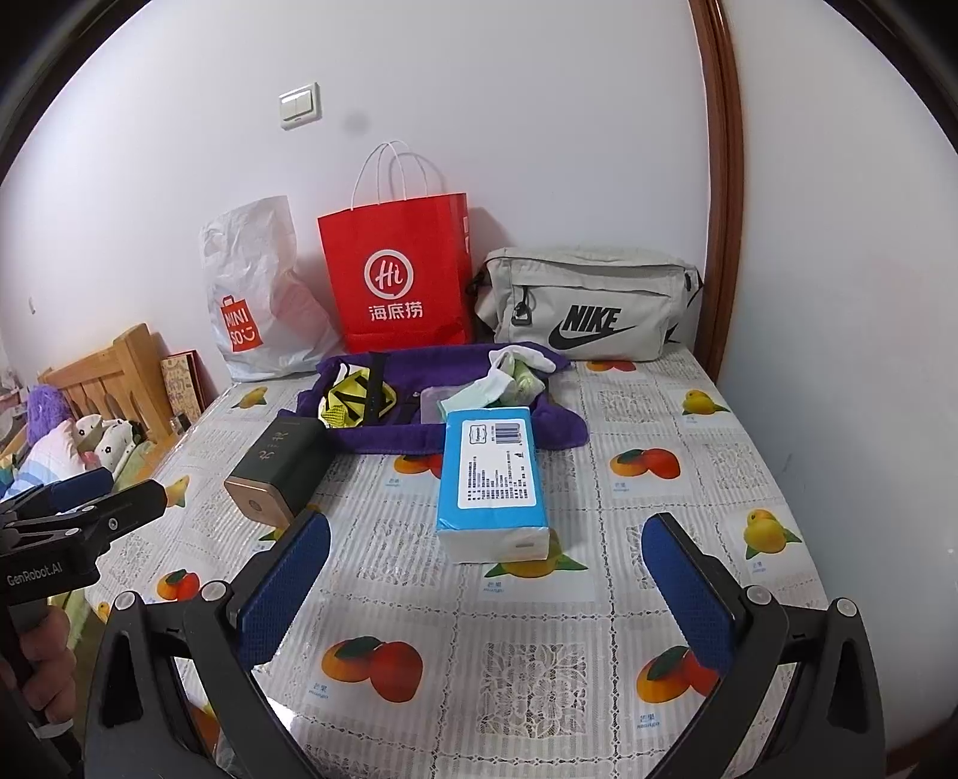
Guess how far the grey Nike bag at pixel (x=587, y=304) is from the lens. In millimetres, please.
542 mm, roughly.

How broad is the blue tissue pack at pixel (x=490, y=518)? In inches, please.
roughly 3.4 in

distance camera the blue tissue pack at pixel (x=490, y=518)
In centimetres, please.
Roughly 28.2 cm from the viewpoint.

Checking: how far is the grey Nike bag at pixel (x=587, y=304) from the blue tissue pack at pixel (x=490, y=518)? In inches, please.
That's roughly 15.3 in.

